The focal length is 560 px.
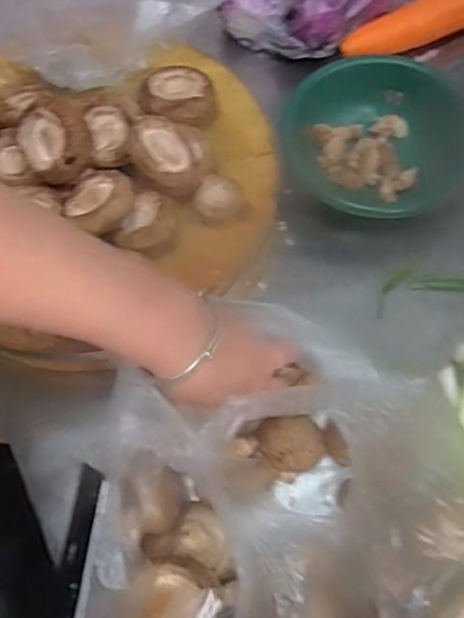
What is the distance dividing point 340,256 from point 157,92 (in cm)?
24.8

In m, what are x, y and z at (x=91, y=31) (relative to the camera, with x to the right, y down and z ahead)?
(-0.133, -0.265, 0.545)

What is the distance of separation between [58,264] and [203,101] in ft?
1.03

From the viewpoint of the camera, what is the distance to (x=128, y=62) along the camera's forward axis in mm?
579

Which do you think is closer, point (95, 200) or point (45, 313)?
point (45, 313)

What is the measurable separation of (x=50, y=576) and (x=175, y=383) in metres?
0.28

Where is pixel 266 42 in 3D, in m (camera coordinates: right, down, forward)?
(0.041, -0.319, 0.664)

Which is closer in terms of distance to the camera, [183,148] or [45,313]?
[45,313]

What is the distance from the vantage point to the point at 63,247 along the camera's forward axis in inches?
11.68

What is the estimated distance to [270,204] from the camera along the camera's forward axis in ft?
1.76

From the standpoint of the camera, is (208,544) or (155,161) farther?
(155,161)

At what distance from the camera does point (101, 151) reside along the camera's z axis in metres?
0.51

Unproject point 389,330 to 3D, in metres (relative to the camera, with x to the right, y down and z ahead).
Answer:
(0.157, 0.021, 0.545)

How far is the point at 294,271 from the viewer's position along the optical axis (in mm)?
584

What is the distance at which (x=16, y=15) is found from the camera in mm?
566

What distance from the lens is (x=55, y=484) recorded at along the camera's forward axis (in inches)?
19.49

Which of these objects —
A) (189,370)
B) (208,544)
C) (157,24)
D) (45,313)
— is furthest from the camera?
(157,24)

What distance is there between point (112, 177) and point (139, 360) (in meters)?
0.23

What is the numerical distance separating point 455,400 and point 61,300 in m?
0.35

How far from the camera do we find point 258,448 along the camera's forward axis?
1.558 feet

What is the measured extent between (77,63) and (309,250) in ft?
0.98

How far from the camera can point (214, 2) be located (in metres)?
0.52

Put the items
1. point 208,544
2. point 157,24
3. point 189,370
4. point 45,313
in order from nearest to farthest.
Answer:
point 45,313, point 189,370, point 208,544, point 157,24
